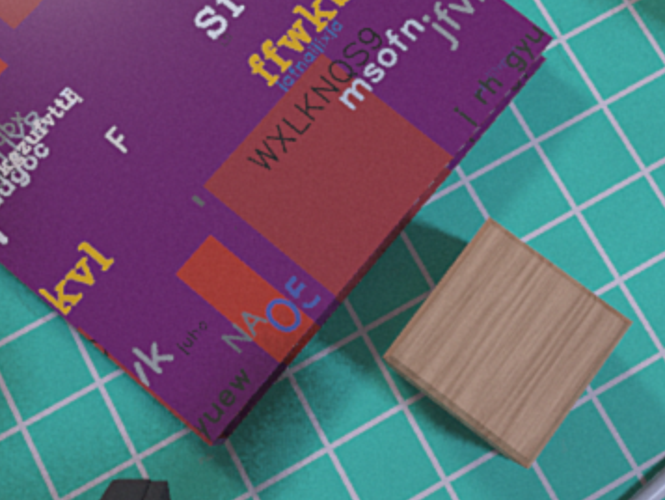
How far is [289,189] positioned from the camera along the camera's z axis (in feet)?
0.732

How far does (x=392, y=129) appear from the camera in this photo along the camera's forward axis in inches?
8.79

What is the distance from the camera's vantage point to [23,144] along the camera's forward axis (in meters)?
0.231

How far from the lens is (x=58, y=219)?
0.227m

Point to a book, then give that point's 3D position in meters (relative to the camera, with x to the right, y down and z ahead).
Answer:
(153,62), at (-0.043, -0.045, 0.232)

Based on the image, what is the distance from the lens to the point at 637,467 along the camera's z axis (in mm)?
218

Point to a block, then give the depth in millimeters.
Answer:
[507, 342], 189 millimeters

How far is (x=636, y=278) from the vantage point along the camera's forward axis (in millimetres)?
226
